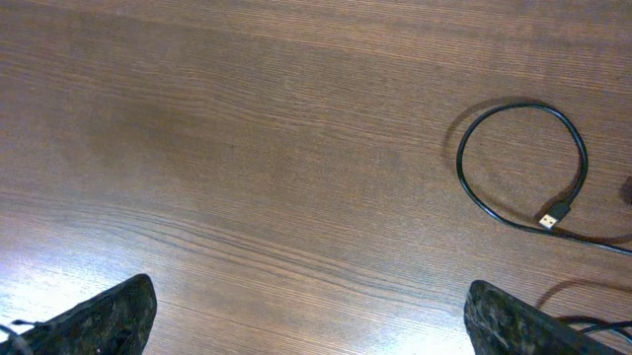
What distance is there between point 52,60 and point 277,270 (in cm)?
40.0

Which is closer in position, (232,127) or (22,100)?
(232,127)

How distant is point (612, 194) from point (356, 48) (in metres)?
0.326

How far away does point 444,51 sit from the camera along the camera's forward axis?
368mm

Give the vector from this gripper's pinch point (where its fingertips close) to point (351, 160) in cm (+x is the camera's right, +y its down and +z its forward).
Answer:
(4.4, -5.4, 28.0)

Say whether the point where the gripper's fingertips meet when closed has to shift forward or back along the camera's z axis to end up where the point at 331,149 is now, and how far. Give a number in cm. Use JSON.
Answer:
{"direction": "forward", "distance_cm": 28.3}

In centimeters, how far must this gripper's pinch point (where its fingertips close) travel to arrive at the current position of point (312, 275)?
29.2

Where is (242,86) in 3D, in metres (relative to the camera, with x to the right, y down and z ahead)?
(-0.086, -0.110, 0.390)

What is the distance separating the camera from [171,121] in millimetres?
397

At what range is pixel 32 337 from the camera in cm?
5.8

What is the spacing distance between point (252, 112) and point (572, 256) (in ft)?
1.301

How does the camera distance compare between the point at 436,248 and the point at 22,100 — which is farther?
the point at 22,100

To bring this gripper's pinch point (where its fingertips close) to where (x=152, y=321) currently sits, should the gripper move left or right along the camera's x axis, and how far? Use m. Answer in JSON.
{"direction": "left", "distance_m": 0.047}

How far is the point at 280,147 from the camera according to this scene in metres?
0.383

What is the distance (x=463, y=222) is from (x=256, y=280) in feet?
0.817

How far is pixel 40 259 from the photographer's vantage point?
0.409m

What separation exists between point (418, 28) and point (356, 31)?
0.232 ft

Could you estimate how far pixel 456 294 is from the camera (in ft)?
1.178

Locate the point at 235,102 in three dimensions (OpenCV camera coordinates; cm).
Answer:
(-9.4, -9.1, 39.0)

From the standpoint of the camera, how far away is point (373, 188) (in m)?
0.371

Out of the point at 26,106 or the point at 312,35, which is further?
the point at 26,106

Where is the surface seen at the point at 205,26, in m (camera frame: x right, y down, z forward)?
(-0.133, -0.188, 0.396)

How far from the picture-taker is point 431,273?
36.2cm

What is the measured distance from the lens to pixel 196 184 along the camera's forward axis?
0.392 metres

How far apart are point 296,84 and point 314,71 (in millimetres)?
26
